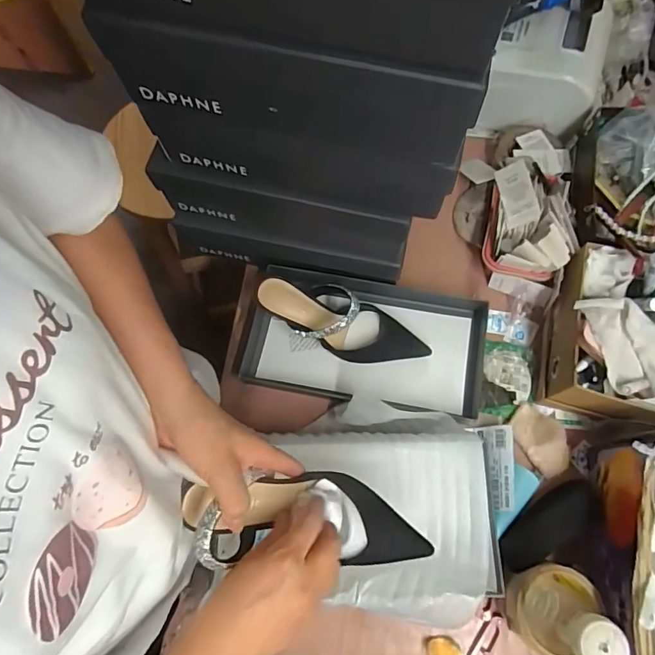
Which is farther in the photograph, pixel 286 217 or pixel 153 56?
pixel 286 217

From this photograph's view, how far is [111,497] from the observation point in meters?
0.291

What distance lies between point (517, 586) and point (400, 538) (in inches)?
6.11

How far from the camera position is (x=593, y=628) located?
1.245 ft

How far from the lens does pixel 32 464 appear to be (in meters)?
0.239

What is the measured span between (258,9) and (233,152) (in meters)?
0.173

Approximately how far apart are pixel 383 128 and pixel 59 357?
0.290m

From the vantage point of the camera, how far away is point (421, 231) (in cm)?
73.9

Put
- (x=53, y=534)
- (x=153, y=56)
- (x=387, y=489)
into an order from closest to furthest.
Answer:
(x=53, y=534)
(x=153, y=56)
(x=387, y=489)

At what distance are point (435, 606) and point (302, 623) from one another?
0.179 metres

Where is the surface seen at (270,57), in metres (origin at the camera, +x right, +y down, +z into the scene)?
(-0.041, -0.197, 0.348)

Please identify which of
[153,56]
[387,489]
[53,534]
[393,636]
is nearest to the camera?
[53,534]

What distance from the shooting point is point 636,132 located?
617 millimetres

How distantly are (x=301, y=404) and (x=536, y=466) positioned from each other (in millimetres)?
304

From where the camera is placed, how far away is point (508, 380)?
621mm

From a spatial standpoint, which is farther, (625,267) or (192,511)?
(625,267)

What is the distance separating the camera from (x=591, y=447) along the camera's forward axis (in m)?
0.593

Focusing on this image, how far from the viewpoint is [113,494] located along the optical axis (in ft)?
0.951

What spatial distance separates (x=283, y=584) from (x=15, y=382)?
0.228 meters

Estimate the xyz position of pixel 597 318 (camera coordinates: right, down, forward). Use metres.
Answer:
(0.303, -0.011, 0.528)

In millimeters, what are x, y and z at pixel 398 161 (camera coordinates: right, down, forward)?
(63, -147, 420)

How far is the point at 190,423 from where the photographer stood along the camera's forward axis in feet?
1.207

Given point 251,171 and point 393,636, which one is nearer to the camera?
point 251,171
